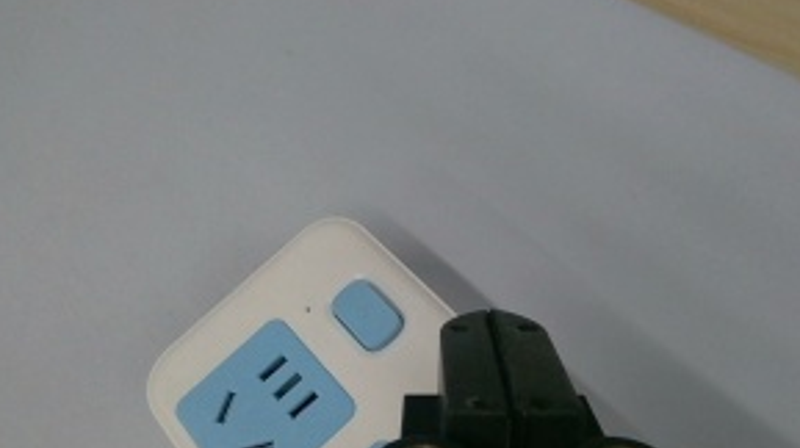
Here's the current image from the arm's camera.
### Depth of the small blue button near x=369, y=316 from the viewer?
14.5 centimetres

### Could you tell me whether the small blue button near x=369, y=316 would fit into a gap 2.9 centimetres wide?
Yes

